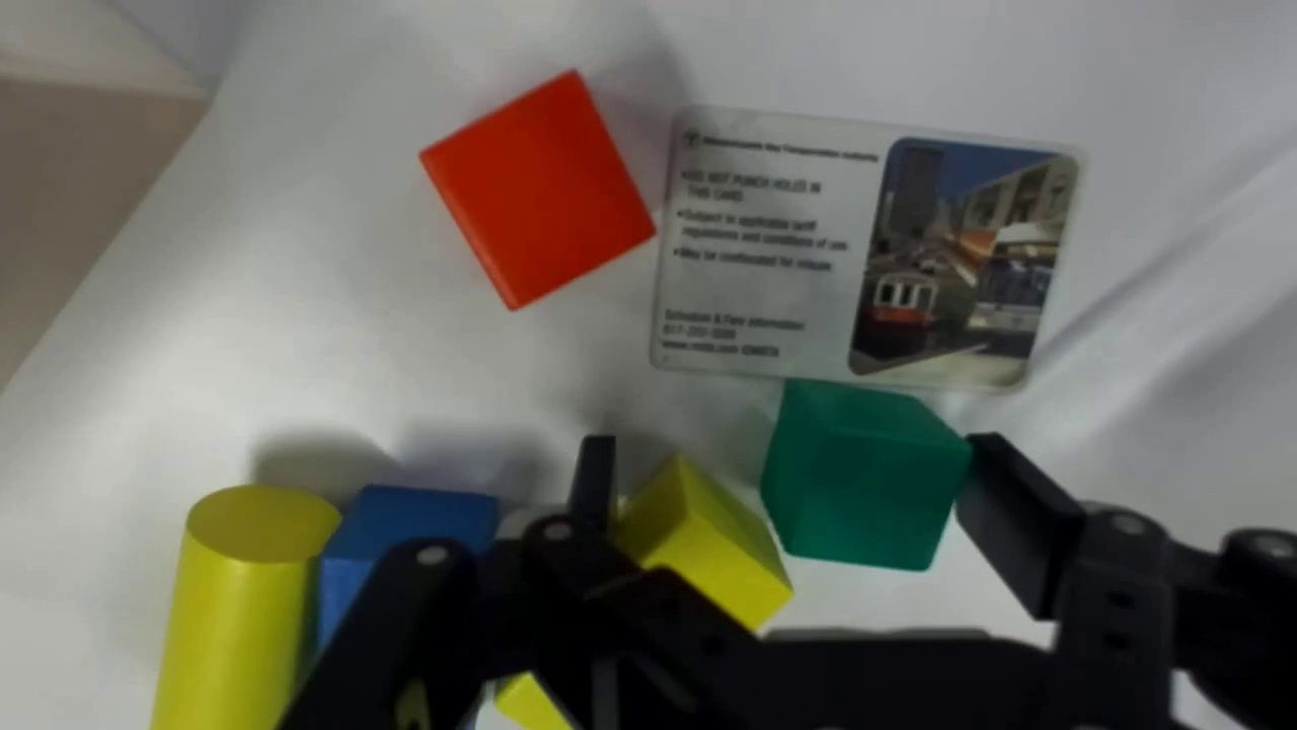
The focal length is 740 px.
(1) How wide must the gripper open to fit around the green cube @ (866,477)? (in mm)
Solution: 40 millimeters.
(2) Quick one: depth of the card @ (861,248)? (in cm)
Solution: 15.4 centimeters.
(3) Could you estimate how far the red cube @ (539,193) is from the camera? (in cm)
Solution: 11.8 centimeters.
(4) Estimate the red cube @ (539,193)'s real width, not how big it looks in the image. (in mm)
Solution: 28 millimeters.
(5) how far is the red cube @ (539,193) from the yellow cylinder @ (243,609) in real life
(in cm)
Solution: 9.6 centimeters.
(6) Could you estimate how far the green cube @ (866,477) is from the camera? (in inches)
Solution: 5.5 inches.
